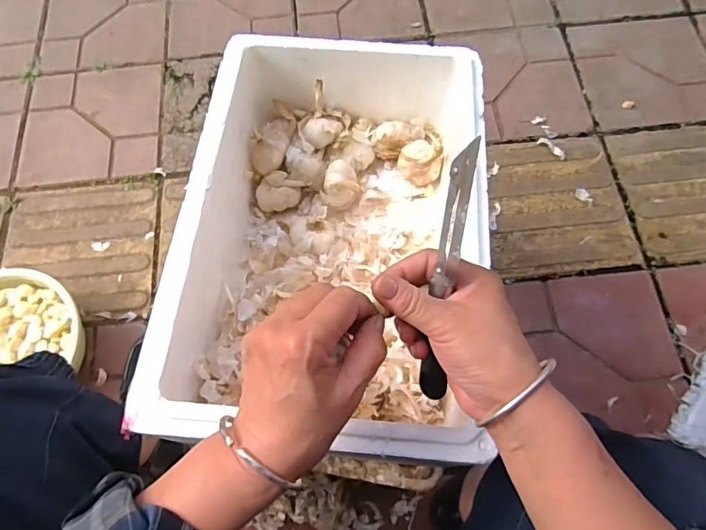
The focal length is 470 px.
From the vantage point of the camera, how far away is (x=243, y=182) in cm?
55.6

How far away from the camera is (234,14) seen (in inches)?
43.95

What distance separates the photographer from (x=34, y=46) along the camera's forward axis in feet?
3.59

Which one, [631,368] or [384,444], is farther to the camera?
[631,368]

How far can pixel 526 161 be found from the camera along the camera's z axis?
3.143ft

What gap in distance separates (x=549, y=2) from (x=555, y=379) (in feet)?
2.92

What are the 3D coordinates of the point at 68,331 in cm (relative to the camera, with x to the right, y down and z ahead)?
(-45.7, 10.6, 74.8)

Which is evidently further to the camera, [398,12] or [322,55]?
[398,12]

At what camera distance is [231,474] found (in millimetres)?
255

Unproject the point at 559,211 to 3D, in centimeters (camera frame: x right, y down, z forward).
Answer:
(40.3, -10.4, 91.0)

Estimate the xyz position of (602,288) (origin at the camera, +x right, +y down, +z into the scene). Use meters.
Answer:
(0.453, 0.043, 0.847)

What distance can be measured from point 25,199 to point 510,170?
99.0 centimetres

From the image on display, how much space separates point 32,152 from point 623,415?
49.14 inches

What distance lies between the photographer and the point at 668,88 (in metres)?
1.01

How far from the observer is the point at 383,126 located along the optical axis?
0.60m

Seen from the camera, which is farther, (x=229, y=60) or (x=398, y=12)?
(x=398, y=12)

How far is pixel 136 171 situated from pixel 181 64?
291 millimetres

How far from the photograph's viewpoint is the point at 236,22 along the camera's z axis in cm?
110.5

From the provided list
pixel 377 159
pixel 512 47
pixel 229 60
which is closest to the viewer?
pixel 229 60

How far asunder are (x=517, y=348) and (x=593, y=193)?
770 millimetres

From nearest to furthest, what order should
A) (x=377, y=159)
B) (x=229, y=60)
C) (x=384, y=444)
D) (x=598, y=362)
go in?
1. (x=384, y=444)
2. (x=229, y=60)
3. (x=377, y=159)
4. (x=598, y=362)

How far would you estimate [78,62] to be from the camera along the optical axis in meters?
1.07

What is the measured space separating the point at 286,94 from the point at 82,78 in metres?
0.73
